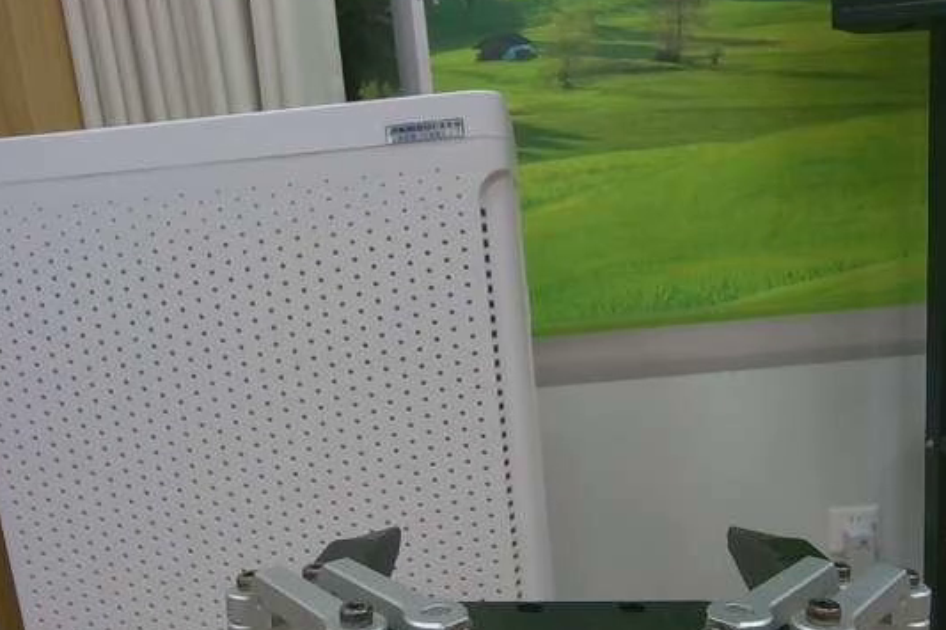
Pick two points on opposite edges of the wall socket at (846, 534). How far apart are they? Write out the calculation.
Actual span ≈ 8.0 cm
Edge pixels: (828, 534), (877, 536)
Span in pixels = √((877 − 828)² + (536 − 534)²) = 49 px
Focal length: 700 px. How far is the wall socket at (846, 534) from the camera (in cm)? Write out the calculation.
Depth = focal length × actual span ÷ span in pixels = 700 × 8.0 ÷ 49 = 114.3 cm
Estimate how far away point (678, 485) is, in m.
1.22
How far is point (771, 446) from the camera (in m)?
1.20
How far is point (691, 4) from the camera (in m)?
1.07
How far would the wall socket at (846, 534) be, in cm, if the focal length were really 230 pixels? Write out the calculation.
Depth = focal length × actual span ÷ span in pixels = 230 × 8.0 ÷ 49 = 37.6 cm
